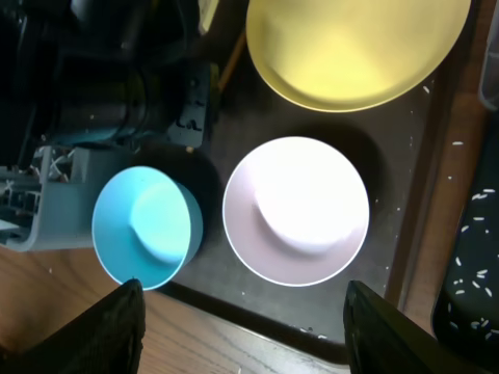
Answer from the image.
**Question:** how much the gripper must go left-right, up-down and front-back for touching the yellow plate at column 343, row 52?
**Answer:** 0.092 m right, 0.055 m up, 0.257 m forward.

**Question:** How far past the fingertips, in the pointing direction, is the white bowl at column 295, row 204?
**Answer:** Approximately 0.202 m.

**Question:** Right or left: which way to slide the gripper toward the white bowl?
**Answer:** Right.

